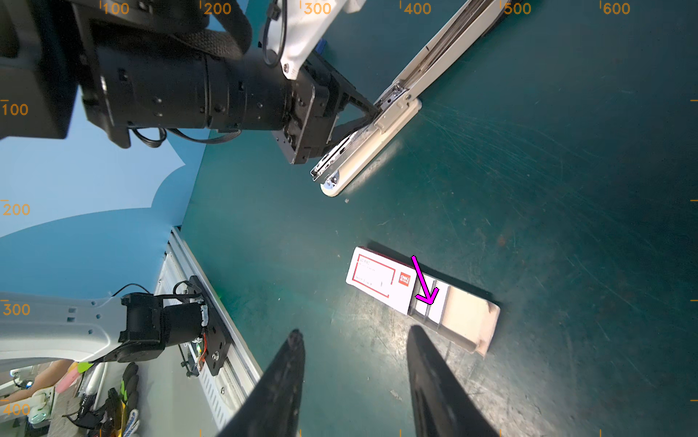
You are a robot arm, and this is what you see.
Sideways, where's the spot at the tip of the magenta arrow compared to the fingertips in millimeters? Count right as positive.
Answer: 73
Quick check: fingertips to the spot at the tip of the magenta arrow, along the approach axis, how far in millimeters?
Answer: 93
